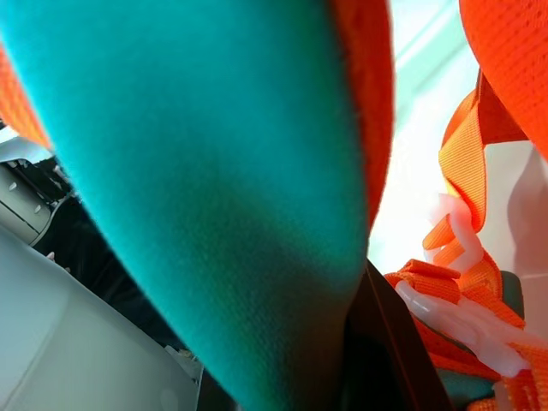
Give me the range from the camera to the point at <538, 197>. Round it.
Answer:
8 inches
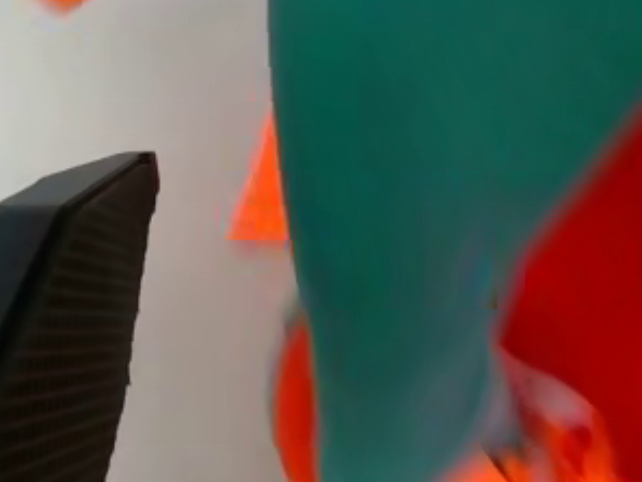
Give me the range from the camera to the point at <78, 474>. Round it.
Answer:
3 inches
